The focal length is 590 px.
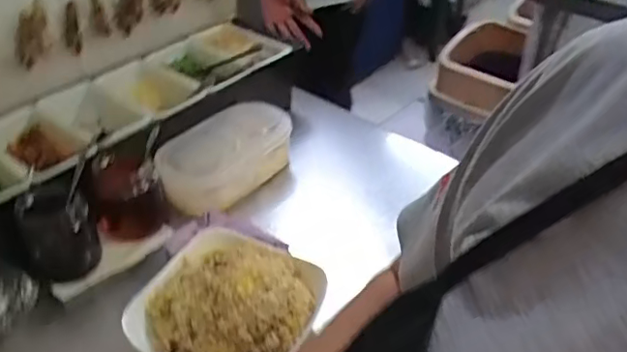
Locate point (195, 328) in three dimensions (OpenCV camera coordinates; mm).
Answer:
(-96, 125, 487)

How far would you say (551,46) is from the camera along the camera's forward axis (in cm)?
105.6

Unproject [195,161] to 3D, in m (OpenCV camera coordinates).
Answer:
(-0.126, -0.016, 0.638)

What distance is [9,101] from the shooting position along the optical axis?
25.18 inches

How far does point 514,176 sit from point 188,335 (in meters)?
0.324

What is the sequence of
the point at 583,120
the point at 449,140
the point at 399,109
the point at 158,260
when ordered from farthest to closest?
the point at 399,109 → the point at 449,140 → the point at 158,260 → the point at 583,120

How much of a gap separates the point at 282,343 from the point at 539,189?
0.304 m

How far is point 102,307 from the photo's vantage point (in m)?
0.587

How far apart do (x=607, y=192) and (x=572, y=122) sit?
1.76 inches

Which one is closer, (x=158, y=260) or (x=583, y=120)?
(x=583, y=120)

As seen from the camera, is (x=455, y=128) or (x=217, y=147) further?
(x=455, y=128)

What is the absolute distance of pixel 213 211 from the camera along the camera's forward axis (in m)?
0.637

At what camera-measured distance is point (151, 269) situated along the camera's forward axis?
605 millimetres

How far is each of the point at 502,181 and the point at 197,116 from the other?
477 mm

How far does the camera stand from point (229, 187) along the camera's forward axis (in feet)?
2.108

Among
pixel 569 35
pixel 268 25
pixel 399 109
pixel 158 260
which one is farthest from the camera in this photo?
pixel 399 109

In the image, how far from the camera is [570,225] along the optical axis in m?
0.223

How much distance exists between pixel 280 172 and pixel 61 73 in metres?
0.270

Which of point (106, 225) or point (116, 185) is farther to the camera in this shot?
point (106, 225)

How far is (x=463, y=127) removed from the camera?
4.269 feet

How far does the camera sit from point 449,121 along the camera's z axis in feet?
4.277

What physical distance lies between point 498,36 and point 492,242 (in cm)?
121.4

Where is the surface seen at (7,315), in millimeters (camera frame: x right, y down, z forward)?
(-280, 128, 543)
